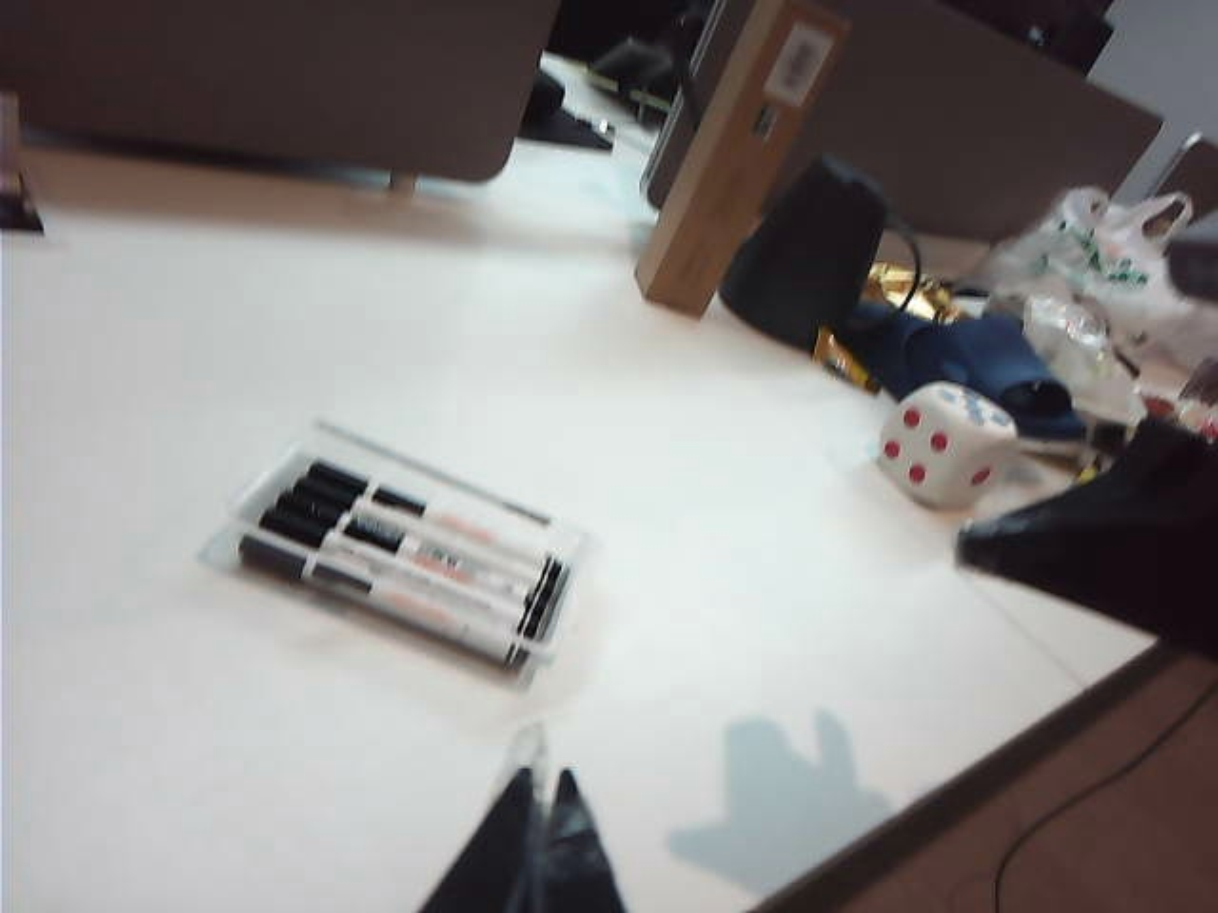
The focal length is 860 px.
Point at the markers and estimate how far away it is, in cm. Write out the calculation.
Position in the image: (402, 548)
Endpoints: (254, 488), (565, 608)
Size in the image = √((565 − 254)² + (608 − 488)²) = 333 px
Physical size ≈ 16.8 cm
Depth = focal length × physical size / size in the image = 860 × 16.8 / 333 = 43.4 cm
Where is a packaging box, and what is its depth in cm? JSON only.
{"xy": [286, 499], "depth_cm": 42.8}
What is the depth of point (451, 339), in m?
0.65
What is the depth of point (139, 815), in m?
0.30
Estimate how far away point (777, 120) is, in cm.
77.7
